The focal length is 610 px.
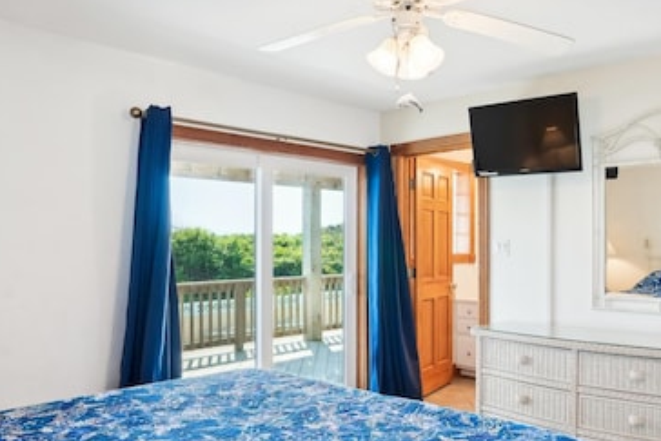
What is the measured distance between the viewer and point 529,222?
411 cm

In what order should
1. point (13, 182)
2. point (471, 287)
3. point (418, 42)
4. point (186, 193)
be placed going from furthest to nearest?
1. point (471, 287)
2. point (186, 193)
3. point (13, 182)
4. point (418, 42)

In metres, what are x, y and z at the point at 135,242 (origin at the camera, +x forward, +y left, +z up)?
(3.68, 1.10, -0.14)

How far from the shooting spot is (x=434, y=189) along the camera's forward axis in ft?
17.9

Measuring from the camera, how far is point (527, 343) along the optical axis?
346 centimetres

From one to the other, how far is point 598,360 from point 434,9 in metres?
2.05

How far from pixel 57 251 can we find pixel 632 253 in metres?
3.30

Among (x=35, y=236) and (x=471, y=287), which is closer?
(x=35, y=236)

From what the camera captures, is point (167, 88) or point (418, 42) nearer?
point (418, 42)

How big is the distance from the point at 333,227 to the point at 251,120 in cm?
110

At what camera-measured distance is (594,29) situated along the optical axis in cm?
312

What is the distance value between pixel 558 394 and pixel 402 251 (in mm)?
1918

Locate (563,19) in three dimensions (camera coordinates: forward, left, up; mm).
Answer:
(2997, -1164, 998)

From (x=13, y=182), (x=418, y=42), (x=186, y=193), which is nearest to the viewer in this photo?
(x=418, y=42)

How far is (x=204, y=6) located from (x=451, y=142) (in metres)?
2.23

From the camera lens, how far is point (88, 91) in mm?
3646

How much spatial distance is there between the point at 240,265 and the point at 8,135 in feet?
5.14

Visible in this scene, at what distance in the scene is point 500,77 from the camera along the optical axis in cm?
407

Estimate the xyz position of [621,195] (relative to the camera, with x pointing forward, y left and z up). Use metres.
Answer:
(3.62, -1.82, 0.16)

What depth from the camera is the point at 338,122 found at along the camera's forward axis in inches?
193

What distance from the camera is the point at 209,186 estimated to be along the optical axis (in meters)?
4.22

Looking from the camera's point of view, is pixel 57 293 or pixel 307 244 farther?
pixel 307 244

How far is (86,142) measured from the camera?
143 inches
